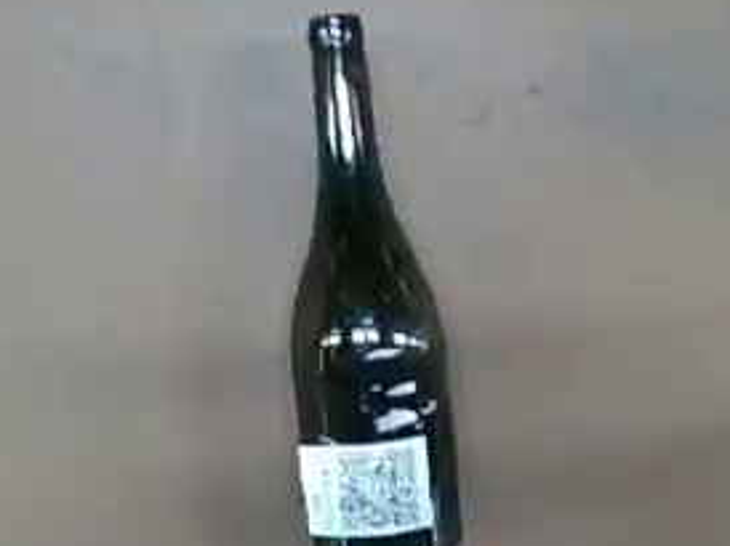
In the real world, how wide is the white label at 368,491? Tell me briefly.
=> Probably around 6.6cm.
